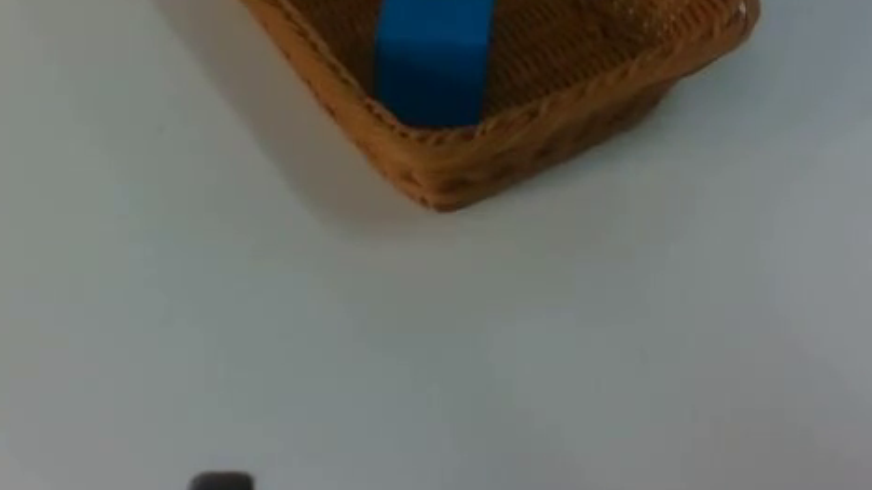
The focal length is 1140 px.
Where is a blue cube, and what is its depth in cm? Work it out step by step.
Pixel: (436, 19)
Edge pixels: (377, 45), (487, 56)
Span in pixels = √((487 - 377)² + (56 - 45)²) = 111 px
Actual span ≈ 4.8 cm
Depth = focal length · actual span / span in pixels = 1140 · 4.8 / 111 = 49.3 cm
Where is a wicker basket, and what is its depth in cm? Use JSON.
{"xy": [619, 4], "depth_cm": 56.5}
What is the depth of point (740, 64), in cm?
57.2
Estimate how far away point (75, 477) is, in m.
0.434
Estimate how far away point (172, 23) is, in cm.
60.6
